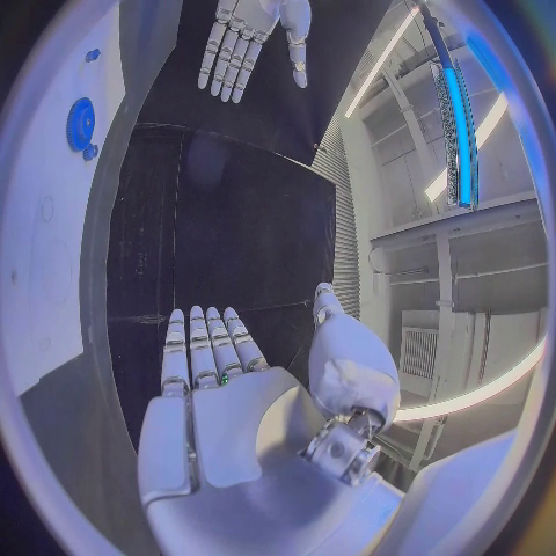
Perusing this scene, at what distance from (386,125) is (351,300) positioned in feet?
8.23

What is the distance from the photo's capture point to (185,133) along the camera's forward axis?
0.64 meters

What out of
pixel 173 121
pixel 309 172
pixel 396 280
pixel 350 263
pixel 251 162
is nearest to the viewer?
pixel 173 121

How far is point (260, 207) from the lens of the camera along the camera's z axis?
88.2cm

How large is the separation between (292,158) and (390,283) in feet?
6.34

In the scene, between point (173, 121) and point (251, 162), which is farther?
point (251, 162)

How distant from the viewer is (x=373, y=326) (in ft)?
5.20

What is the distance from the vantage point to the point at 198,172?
0.70 m

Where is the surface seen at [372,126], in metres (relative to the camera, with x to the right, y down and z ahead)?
(1.769, -2.136, 1.922)

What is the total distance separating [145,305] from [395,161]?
3.21 m

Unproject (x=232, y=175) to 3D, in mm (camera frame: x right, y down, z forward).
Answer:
(-227, -459, 789)

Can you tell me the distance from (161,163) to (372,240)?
2.03 metres

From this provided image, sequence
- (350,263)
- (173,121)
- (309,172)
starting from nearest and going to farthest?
(173,121), (309,172), (350,263)

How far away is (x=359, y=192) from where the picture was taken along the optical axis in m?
1.57

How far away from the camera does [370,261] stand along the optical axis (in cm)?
155.6

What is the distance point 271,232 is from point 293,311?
0.43 metres

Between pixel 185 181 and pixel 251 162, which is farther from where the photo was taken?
pixel 251 162

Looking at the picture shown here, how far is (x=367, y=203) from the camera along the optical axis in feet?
5.41

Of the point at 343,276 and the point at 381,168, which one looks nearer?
the point at 343,276

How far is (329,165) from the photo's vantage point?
1.31 metres

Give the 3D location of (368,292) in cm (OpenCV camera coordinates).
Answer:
(108.0, 13.9, 154.7)

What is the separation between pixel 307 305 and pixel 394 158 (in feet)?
8.11

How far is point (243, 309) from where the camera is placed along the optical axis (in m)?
0.85
